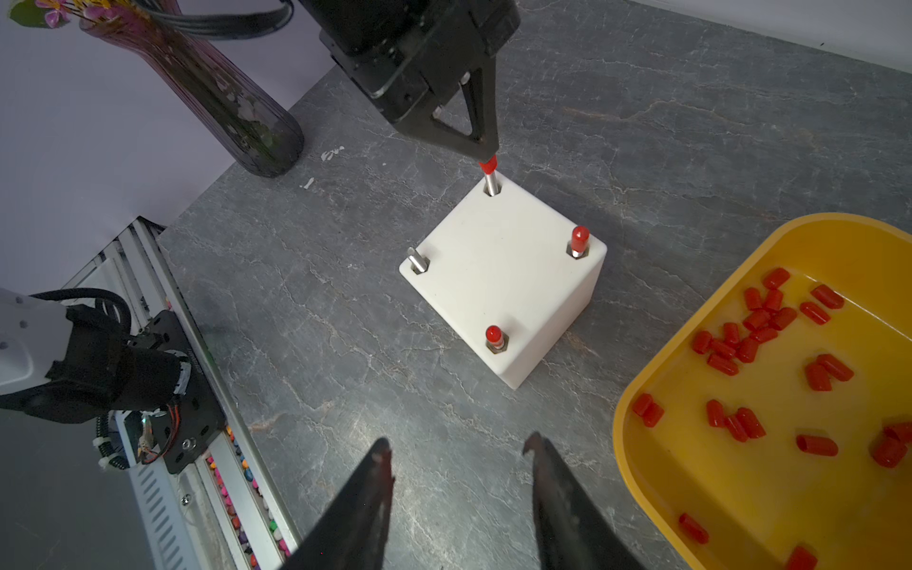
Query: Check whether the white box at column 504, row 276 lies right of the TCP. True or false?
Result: True.
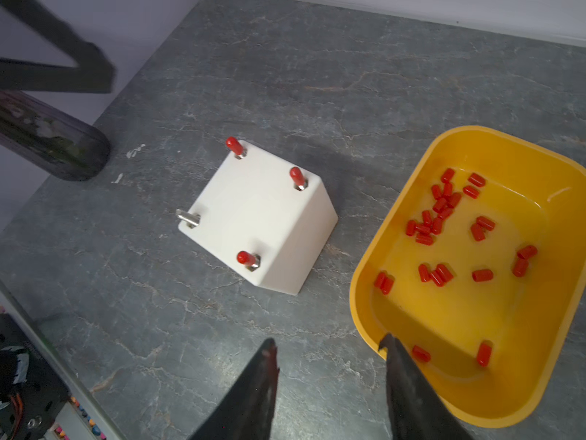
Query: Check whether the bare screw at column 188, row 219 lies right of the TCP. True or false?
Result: False.
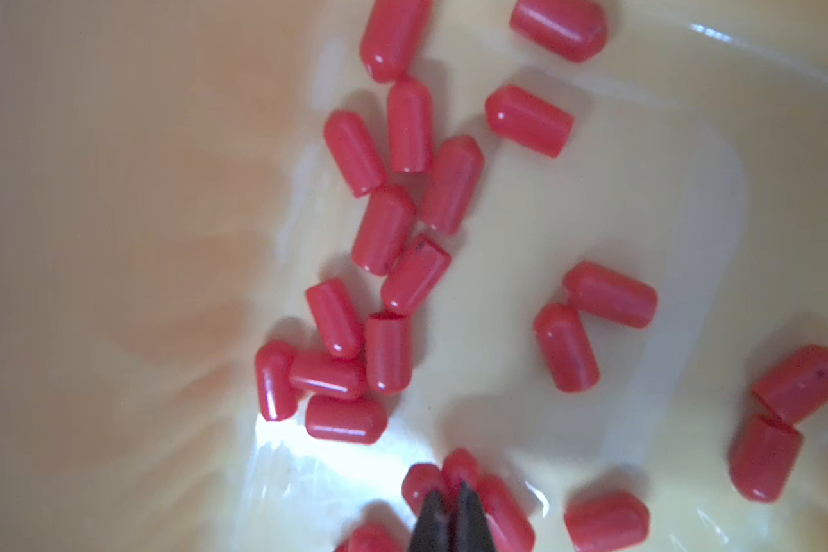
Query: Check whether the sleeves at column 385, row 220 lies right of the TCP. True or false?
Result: False.
